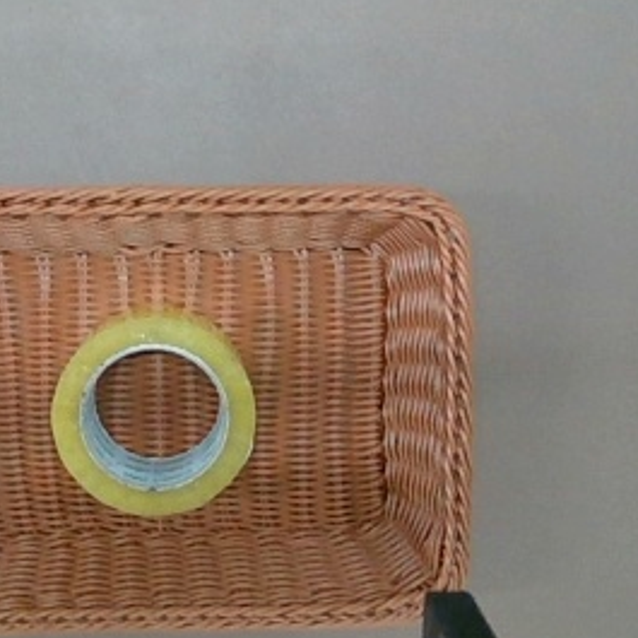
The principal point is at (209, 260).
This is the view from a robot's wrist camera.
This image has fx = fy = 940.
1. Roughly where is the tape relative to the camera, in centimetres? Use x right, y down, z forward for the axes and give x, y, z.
(-3.9, 12.6, 52.3)
